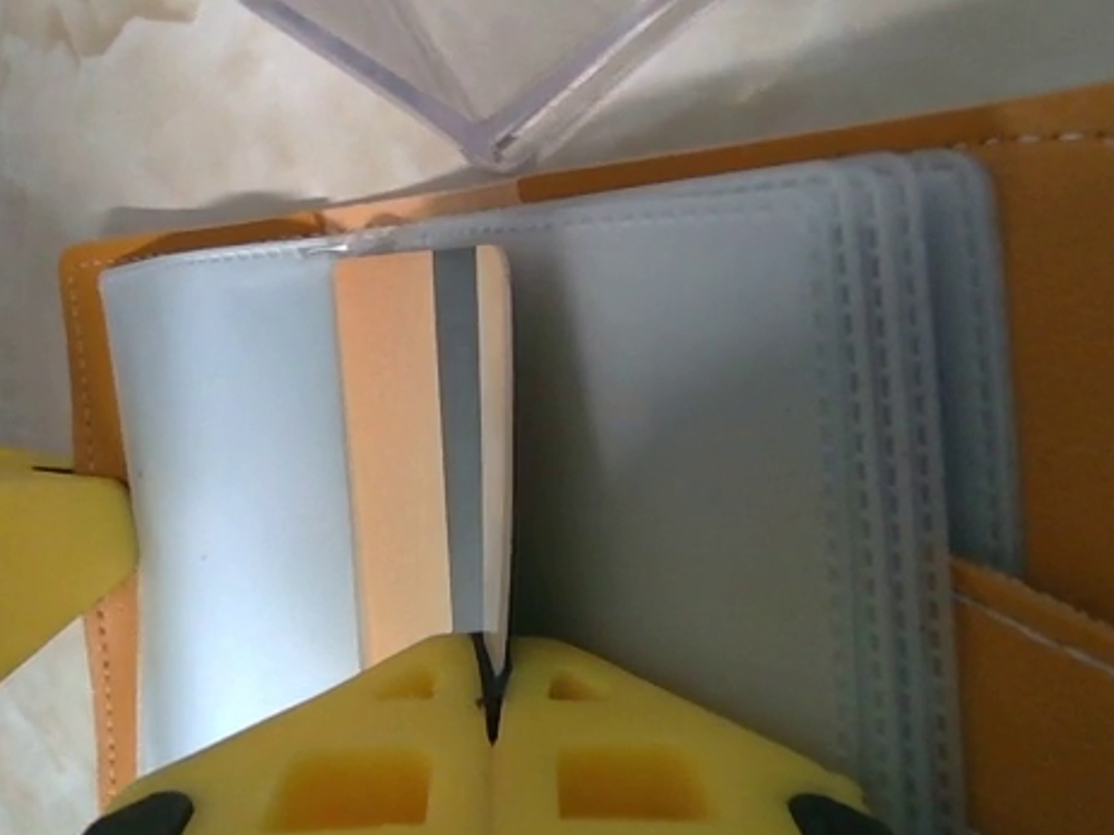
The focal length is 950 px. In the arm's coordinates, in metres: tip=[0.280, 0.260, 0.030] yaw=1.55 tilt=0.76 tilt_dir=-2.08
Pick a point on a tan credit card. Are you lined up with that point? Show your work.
Tan credit card: at (407, 470)
Going straight down, the gripper lands at: (615, 619)
Error right in the picture ≈ -0.018 m
Error up in the picture ≈ 0.018 m
Picture right, in the arm's axes = (cos(yaw), sin(yaw)) = (cos(1.55), sin(1.55)) = (0.021, 1.000)
Picture up, in the arm's axes = (-sin(yaw), cos(yaw)) = (-1.000, 0.021)
Move = error right × picture right + error up × picture up = -0.018 × (0.021, 1.000) + 0.018 × (-1.000, 0.021) = (-0.018, -0.018) m
Target = tip + move = (0.280, 0.260) + (-0.018, -0.018) = (0.262, 0.242) m
Length of the move = √((-0.018)² + (-0.018)²) = 0.025 m
Lined up (within 0.02 m)? 0.025 ≥ 0.02, so no
